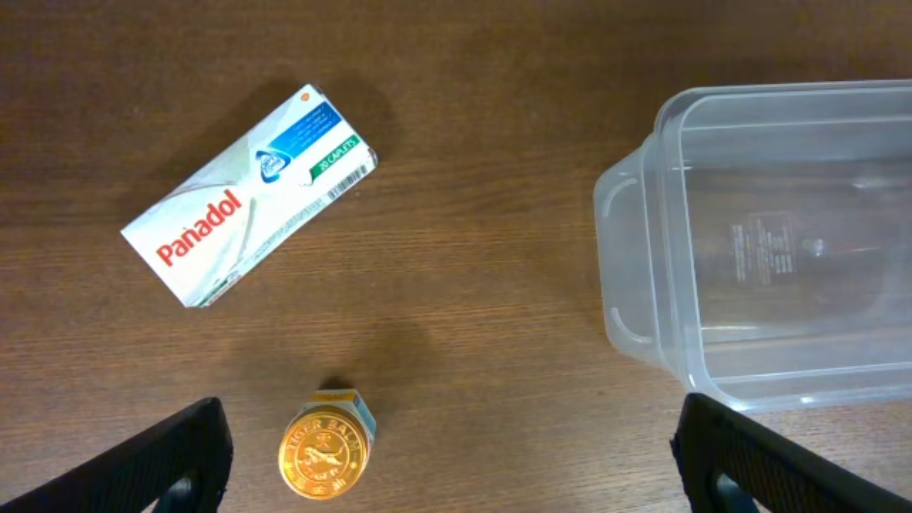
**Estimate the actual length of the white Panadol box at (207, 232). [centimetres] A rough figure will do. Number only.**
12

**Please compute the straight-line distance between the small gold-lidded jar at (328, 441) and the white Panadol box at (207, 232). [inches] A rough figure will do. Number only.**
5

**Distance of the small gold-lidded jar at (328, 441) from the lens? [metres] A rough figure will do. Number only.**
0.20

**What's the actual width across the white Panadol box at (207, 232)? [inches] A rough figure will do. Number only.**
2

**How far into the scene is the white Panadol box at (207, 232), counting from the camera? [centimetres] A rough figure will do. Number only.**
23

